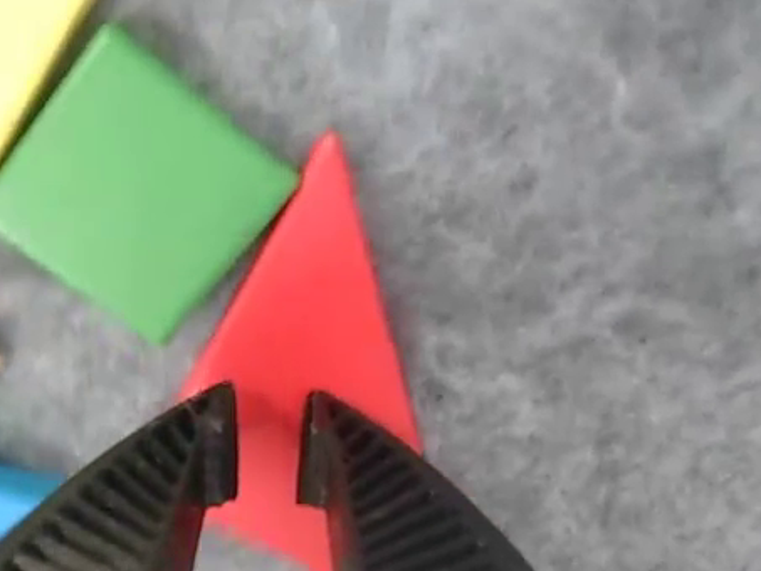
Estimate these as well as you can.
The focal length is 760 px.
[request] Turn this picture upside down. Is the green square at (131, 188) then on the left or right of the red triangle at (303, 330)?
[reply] right
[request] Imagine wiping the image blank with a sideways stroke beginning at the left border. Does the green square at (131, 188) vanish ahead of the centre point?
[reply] yes
